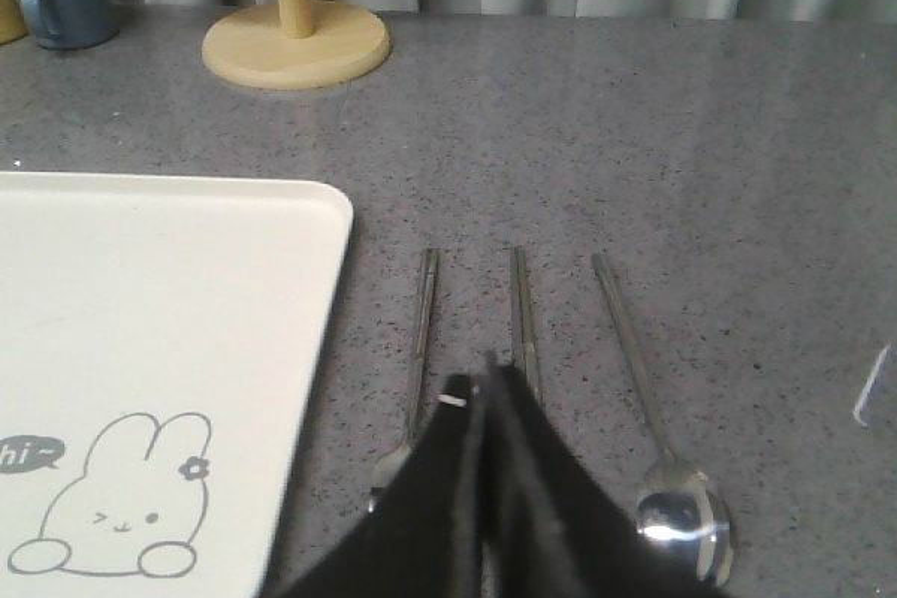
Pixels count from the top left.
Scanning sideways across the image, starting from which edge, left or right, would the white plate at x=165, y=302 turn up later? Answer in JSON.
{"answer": "right"}
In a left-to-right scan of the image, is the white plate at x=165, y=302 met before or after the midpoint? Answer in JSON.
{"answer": "before"}
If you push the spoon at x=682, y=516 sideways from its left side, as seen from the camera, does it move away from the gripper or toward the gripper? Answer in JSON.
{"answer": "away from the gripper"}
